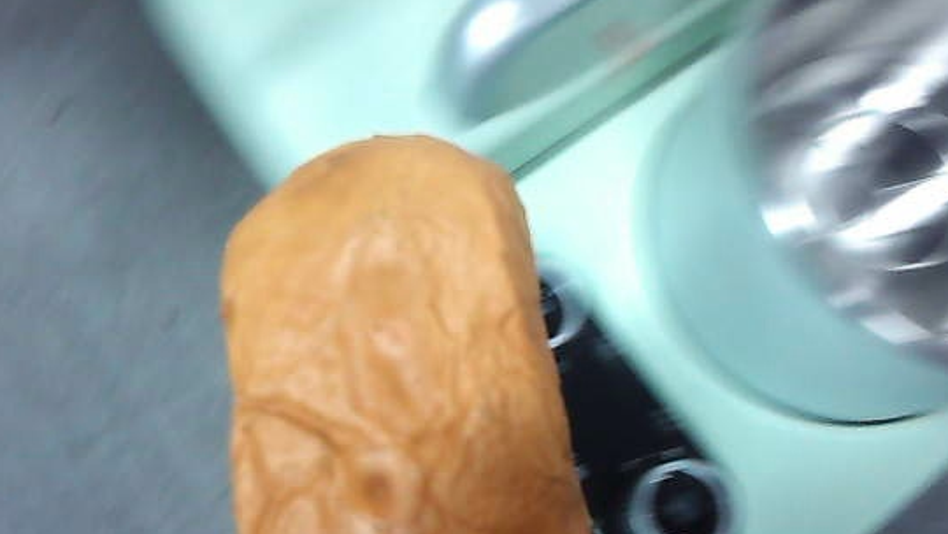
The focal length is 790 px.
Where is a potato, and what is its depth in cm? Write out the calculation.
Pixel: (402, 434)
Edges: (234, 486), (566, 416)
Size in the image = √((566 - 234)² + (486 - 416)²) = 339 px
Real size ≈ 4.6 cm
Depth = focal length × real size / size in the image = 790 × 4.6 / 339 = 10.7 cm
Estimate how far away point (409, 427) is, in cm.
10.0
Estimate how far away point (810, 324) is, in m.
0.23
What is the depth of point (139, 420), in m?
0.33
